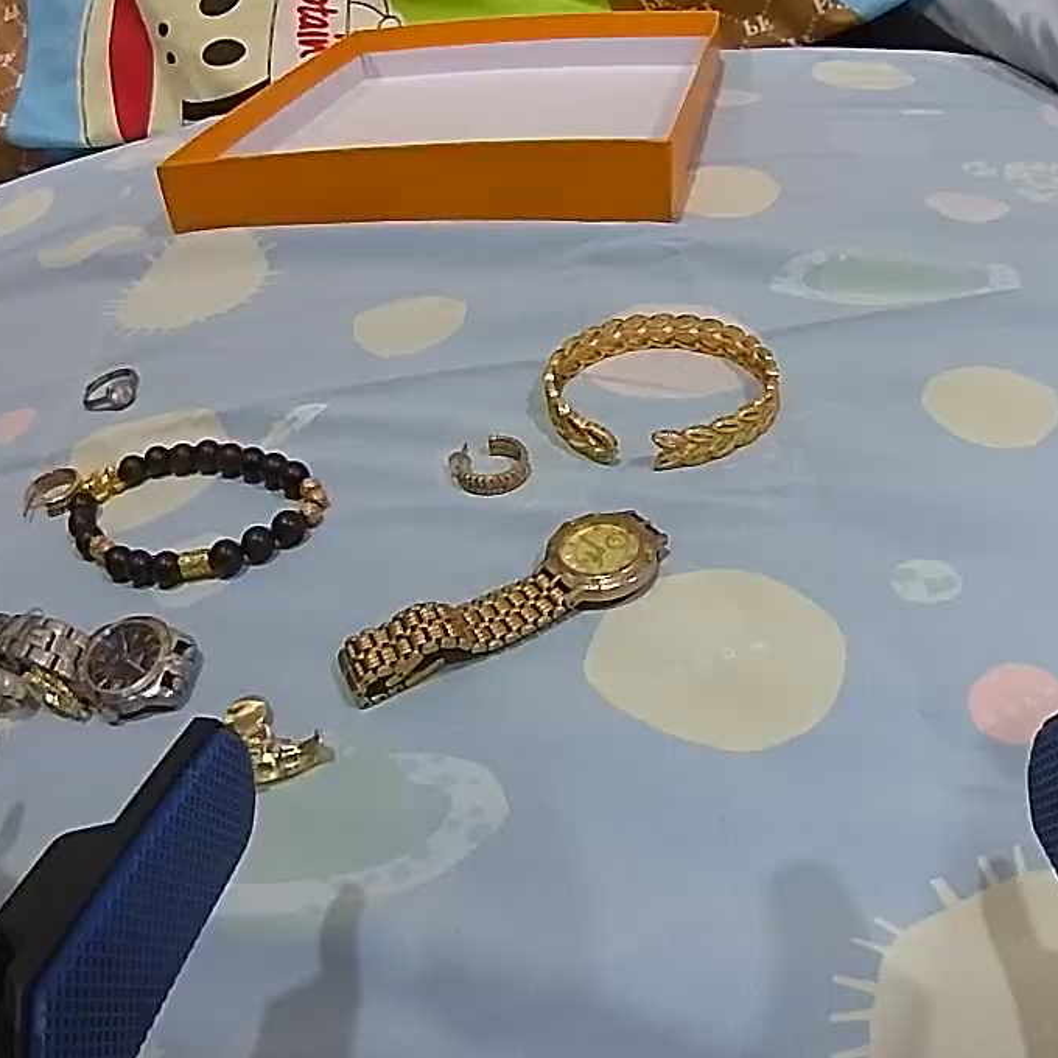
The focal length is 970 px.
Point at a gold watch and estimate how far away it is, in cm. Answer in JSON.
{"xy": [506, 604], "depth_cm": 19.2}
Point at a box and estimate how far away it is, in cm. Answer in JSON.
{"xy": [434, 164], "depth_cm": 31.8}
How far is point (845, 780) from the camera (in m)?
0.16
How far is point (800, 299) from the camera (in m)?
0.28
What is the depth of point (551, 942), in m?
0.14
